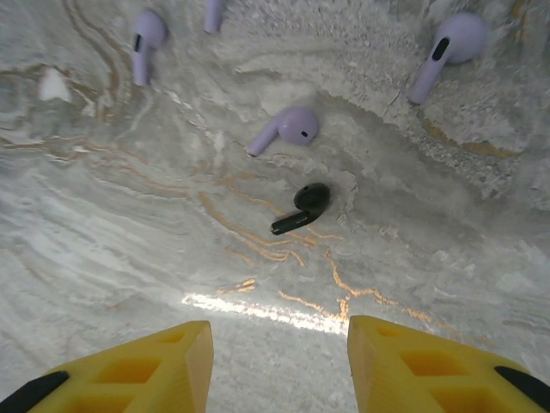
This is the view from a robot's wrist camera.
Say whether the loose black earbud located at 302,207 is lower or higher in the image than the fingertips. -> Higher.
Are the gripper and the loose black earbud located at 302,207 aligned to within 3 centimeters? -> Yep.
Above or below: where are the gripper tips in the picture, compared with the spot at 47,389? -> Above.
